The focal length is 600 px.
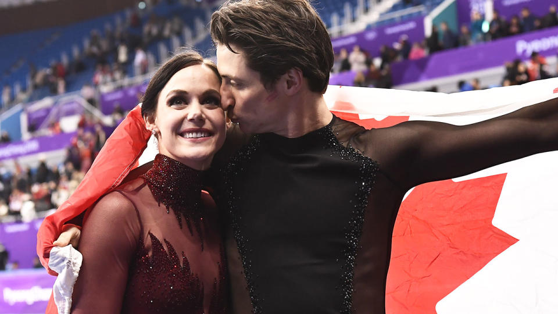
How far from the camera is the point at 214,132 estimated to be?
2.07 m

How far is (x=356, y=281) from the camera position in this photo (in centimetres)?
195

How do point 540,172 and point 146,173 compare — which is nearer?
point 146,173

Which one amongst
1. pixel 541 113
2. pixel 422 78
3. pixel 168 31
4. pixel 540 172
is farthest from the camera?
pixel 168 31

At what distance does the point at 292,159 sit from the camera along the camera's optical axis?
2057mm

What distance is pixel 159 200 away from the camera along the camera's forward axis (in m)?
2.04

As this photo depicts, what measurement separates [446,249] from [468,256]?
9 centimetres

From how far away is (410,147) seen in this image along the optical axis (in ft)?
6.32

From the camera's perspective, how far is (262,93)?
204 cm

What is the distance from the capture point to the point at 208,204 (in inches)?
86.9

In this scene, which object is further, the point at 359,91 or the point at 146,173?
the point at 359,91

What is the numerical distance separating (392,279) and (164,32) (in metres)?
17.3

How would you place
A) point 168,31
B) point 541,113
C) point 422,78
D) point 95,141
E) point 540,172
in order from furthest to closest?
point 168,31 > point 95,141 > point 422,78 > point 540,172 > point 541,113

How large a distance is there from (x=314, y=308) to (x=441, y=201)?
1.05 meters

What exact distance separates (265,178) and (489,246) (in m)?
1.14

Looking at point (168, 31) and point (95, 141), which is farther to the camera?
point (168, 31)

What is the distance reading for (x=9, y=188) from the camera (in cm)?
1259

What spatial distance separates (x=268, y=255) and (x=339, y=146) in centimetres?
44

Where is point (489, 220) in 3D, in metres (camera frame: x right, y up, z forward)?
(0.92, -0.27, 2.63)

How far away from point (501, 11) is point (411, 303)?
31.7 feet

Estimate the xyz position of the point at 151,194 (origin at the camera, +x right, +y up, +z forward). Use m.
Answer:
(-0.43, -0.13, 2.04)

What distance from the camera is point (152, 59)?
16.8m

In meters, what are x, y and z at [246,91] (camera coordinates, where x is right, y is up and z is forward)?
(-0.11, 0.22, 2.05)
